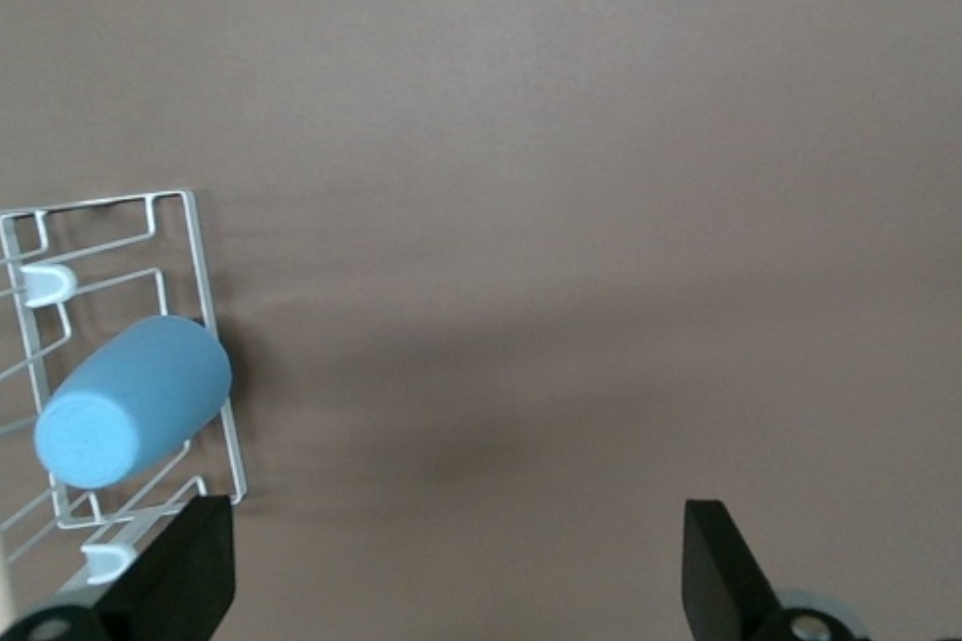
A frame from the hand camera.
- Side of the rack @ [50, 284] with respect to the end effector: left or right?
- left
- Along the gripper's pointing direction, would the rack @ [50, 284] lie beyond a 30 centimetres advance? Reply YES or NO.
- NO
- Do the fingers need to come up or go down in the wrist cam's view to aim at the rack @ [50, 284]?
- up
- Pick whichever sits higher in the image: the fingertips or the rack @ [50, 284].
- the rack @ [50, 284]
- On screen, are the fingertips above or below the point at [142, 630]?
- above
